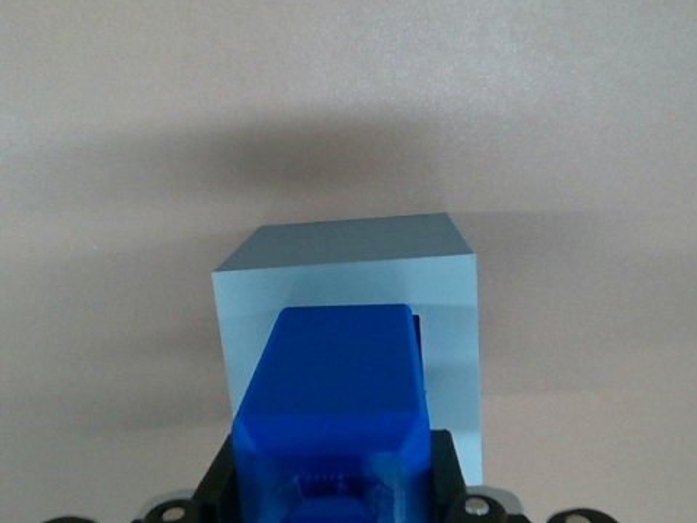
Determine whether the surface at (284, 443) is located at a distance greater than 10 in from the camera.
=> No
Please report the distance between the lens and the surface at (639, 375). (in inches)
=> Roughly 11.0 in
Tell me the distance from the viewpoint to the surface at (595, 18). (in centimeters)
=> Roughly 24.0 cm
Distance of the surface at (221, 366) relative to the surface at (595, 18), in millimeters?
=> Roughly 243 mm
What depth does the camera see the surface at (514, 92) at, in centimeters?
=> Roughly 25.0 cm
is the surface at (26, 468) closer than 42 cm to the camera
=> Yes
